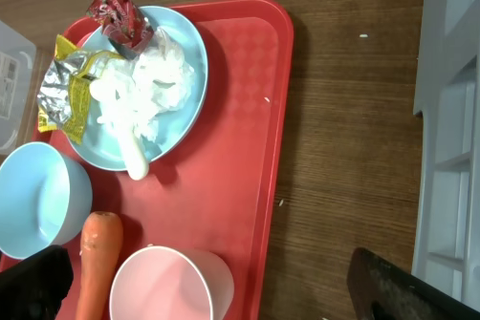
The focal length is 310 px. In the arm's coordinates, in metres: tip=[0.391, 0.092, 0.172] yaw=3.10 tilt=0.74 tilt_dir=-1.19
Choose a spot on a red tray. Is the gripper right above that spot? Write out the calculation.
Red tray: at (200, 205)
Going straight down, the gripper lands at: (282, 237)
Gap right in the image: about -0.074 m
Gap up in the image: about 0.028 m
Image right, in the arm's axes = (cos(yaw), sin(yaw)) = (cos(3.10), sin(3.10)) = (-0.999, 0.042)
Image up, in the arm's axes = (-sin(yaw), cos(yaw)) = (-0.042, -0.999)
Move = gap right * image right + gap up * image up = -0.074 * (-0.999, 0.042) + 0.028 * (-0.042, -0.999) = (0.073, -0.031) m
New position = tip + move = (0.391, 0.092) + (0.073, -0.031) = (0.464, 0.061) m
Distance to move = sqrt(0.073^2 + (-0.031)^2) = 0.079 m
Lined up (within 0.02 m)? 0.079 >= 0.02, so no
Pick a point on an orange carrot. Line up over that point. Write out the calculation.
Orange carrot: at (101, 230)
Going straight down, the gripper lands at: (282, 237)
Gap right in the image: about -0.158 m
Gap up in the image: about 0.003 m
Image right, in the arm's axes = (cos(yaw), sin(yaw)) = (cos(3.10), sin(3.10)) = (-0.999, 0.042)
Image up, in the arm's axes = (-sin(yaw), cos(yaw)) = (-0.042, -0.999)
Move = gap right * image right + gap up * image up = -0.158 * (-0.999, 0.042) + 0.003 * (-0.042, -0.999) = (0.158, -0.010) m
New position = tip + move = (0.391, 0.092) + (0.158, -0.010) = (0.549, 0.082) m
Distance to move = sqrt(0.158^2 + (-0.010)^2) = 0.158 m
Already lined up (within 0.02 m)? 0.158 >= 0.02, so no
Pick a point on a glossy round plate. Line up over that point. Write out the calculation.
Glossy round plate: at (98, 149)
Going straight down, the gripper lands at: (282, 237)
Gap right in the image: about -0.198 m
Gap up in the image: about 0.091 m
Image right, in the arm's axes = (cos(yaw), sin(yaw)) = (cos(3.10), sin(3.10)) = (-0.999, 0.042)
Image up, in the arm's axes = (-sin(yaw), cos(yaw)) = (-0.042, -0.999)
Move = gap right * image right + gap up * image up = -0.198 * (-0.999, 0.042) + 0.091 * (-0.042, -0.999) = (0.194, -0.099) m
New position = tip + move = (0.391, 0.092) + (0.194, -0.099) = (0.585, -0.007) m
Distance to move = sqrt(0.194^2 + (-0.099)^2) = 0.218 m
Already lined up (within 0.02 m)? 0.218 >= 0.02, so no
